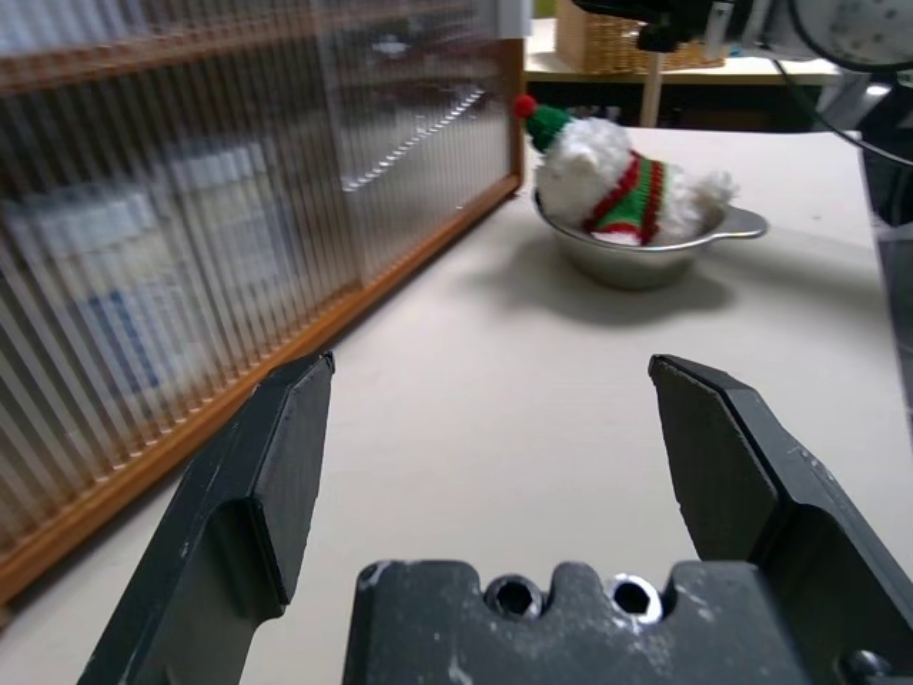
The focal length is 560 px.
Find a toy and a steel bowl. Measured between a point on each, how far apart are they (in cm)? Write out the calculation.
Toy: at (597, 186), depth ≈ 35.6 cm
Steel bowl: at (625, 267), depth ≈ 35.3 cm
Gap in the image plane ≈ 5.5 cm
Depth gap = 35.6 − 35.3 = 0.3 cm
Total distance = √(gap in the image plane² + depth gap²) = √(5.5² + 0.3²) = 5.5 cm
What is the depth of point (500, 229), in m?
0.470
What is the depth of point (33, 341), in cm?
20.2
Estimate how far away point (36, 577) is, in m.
0.217
